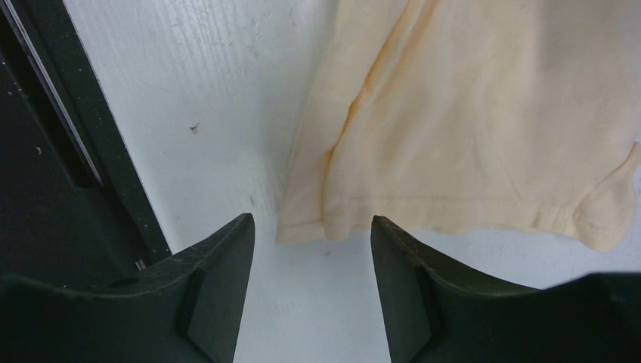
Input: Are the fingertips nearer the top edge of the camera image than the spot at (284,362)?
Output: yes
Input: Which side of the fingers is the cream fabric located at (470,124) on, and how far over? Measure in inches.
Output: right 3.3 inches
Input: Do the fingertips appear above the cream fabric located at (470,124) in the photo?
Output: no
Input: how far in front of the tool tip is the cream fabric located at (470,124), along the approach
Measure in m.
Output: 0.053 metres
